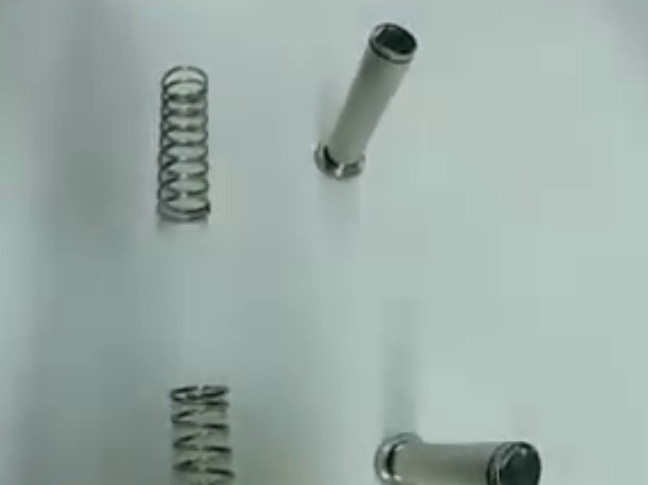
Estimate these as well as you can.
Q: distance between the spot at pixel 385,435 and the spring at 202,447? Use a full sentence. Write 'skip' for anything that's not in the picture.
Answer:
distance from the spot at pixel 385,435 to the spring at 202,447 is roughly 5.1 cm
Let me know the depth of the spot at pixel 580,401. Use a full sentence.
Answer:
The depth of the spot at pixel 580,401 is 15.2 cm.
Depth to the spot at pixel 257,300, please. Use a full sentence.
Answer:
The range from the camera to the spot at pixel 257,300 is 13.5 cm.
